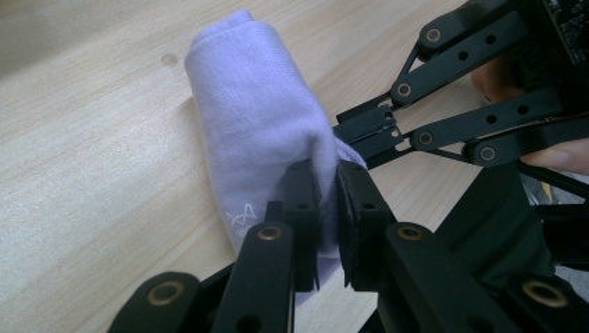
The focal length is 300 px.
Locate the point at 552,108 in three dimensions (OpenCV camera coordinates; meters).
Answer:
(0.088, -0.020, 0.102)

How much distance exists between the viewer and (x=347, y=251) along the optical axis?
0.08m

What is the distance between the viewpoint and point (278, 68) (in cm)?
8.5

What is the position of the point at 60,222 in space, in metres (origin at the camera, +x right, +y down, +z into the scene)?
(-0.083, 0.020, 0.106)

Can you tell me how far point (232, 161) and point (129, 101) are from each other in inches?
2.45

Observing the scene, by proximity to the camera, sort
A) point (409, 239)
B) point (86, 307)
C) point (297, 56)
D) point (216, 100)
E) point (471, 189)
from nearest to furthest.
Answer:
point (409, 239) < point (216, 100) < point (86, 307) < point (297, 56) < point (471, 189)

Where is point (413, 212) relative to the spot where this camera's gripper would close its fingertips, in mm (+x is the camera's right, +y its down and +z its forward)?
(57, 19, 55)

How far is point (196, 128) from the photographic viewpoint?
0.13m

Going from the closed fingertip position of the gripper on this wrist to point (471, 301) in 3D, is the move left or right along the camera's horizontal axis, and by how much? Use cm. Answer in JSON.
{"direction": "right", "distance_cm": 2.0}

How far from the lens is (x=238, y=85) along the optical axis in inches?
3.29

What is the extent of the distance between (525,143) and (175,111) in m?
0.13

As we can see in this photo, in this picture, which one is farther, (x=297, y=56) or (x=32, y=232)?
(x=297, y=56)

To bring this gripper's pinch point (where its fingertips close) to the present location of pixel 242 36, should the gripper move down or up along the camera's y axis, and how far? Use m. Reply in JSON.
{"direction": "up", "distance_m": 0.043}

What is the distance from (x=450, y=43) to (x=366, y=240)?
8.7 cm

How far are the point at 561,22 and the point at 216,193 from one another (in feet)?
0.41

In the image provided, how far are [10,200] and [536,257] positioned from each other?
37.8cm

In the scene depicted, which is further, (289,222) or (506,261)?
(506,261)

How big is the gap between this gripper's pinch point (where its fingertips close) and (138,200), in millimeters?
71

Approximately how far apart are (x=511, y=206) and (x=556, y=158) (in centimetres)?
20.4

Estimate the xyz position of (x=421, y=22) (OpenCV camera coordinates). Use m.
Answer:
(0.082, -0.093, 0.194)

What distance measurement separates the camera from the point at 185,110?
128 millimetres

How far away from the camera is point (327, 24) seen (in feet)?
0.54

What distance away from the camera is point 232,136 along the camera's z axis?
87 millimetres

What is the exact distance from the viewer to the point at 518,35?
0.11 meters

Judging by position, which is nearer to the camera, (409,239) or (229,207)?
(409,239)

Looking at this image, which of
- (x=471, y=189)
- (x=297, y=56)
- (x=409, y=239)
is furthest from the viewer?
(x=471, y=189)

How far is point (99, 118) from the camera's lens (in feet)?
0.38
